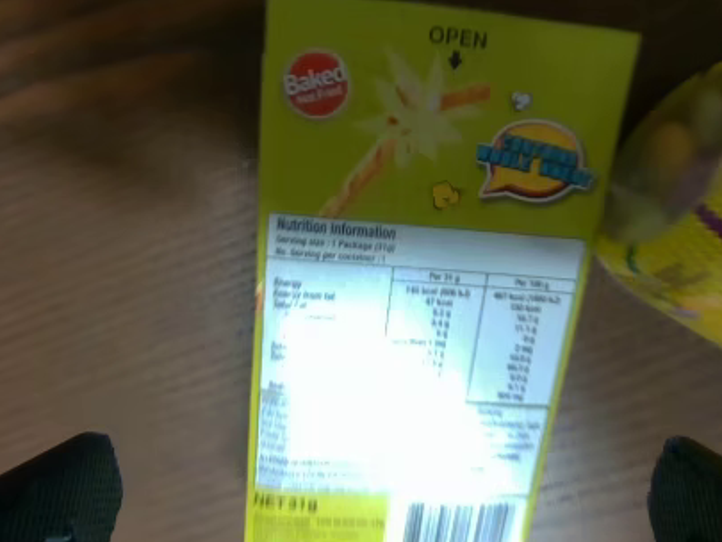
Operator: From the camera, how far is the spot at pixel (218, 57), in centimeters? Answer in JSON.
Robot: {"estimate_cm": 14.6}
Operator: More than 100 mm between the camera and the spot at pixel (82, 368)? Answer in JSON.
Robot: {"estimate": true}
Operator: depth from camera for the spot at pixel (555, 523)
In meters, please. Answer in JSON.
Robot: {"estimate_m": 0.191}
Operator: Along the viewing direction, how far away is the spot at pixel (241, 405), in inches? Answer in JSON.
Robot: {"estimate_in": 6.9}
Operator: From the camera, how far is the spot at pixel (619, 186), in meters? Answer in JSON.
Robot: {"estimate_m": 0.134}
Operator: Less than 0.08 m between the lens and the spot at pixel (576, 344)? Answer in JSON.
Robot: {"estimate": false}
